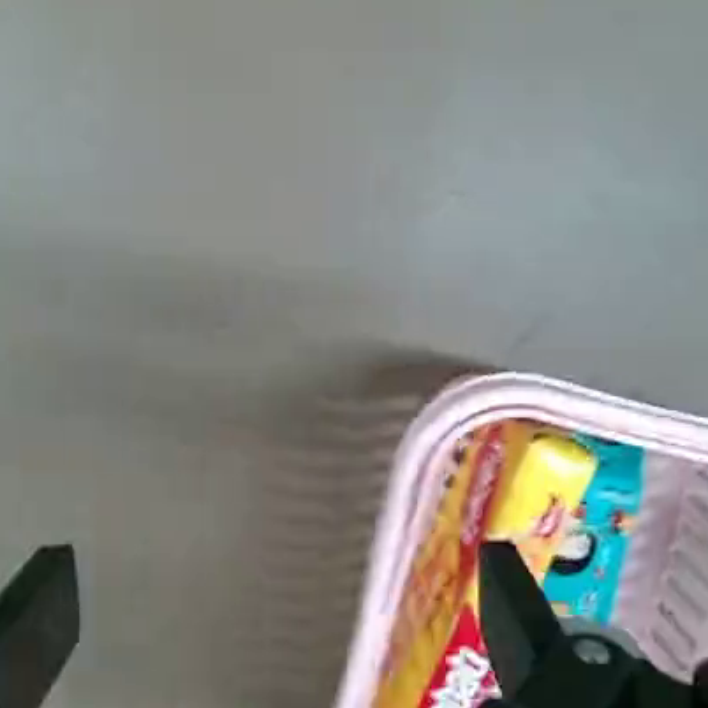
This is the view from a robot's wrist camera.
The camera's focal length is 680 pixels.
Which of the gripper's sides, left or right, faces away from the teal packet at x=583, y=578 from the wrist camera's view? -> left
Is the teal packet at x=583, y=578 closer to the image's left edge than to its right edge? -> no
